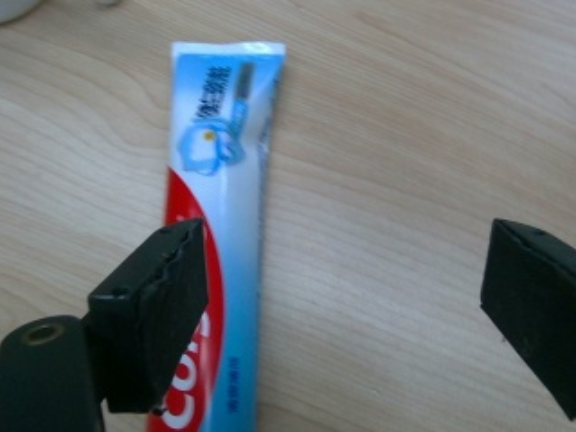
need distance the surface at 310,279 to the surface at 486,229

about 9.2 cm

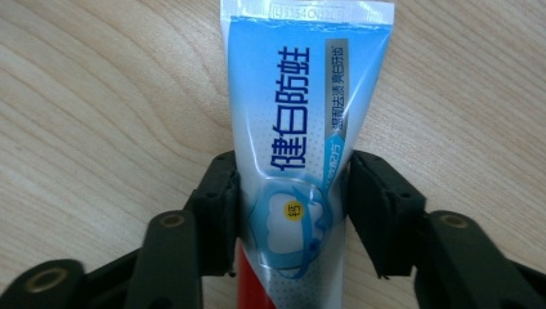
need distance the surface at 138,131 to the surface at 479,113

about 13.2 cm

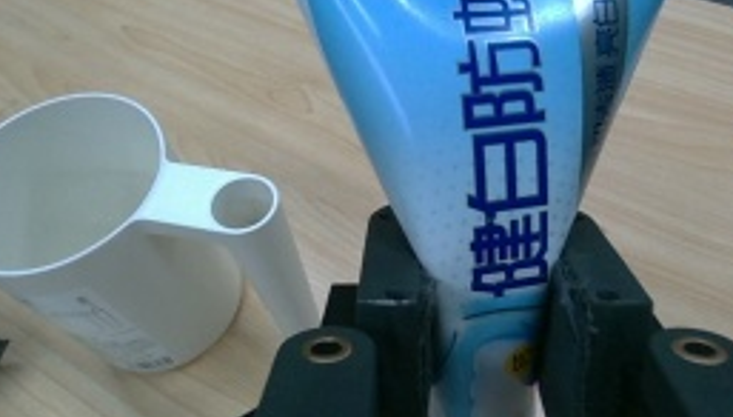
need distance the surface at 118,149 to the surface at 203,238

about 7.5 cm

